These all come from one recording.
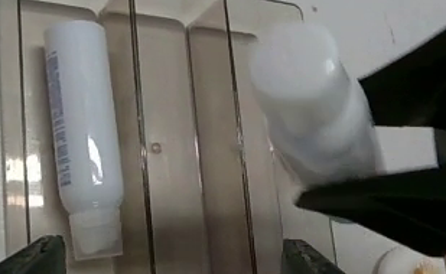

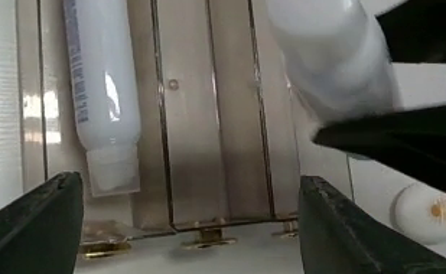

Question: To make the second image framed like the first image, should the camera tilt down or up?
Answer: up

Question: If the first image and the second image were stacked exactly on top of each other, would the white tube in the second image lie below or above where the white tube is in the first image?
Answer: above

